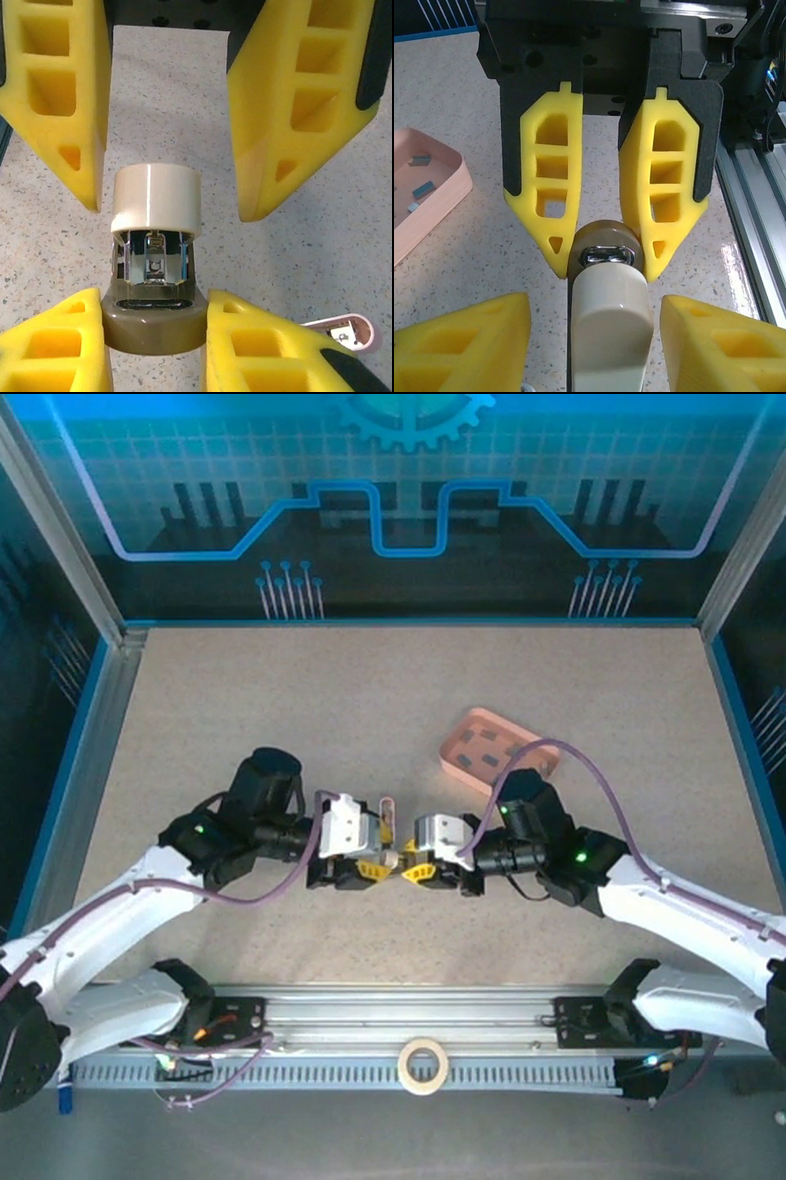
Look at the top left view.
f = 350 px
(1) In the gripper's own frame, what is the left/right and up/down move toward the stapler at 156,199 (m)?
Solution: Left by 0.000 meters, up by 0.035 meters
(2) Distance of the stapler at 156,199 from the lens (m)?
Solution: 0.077 meters
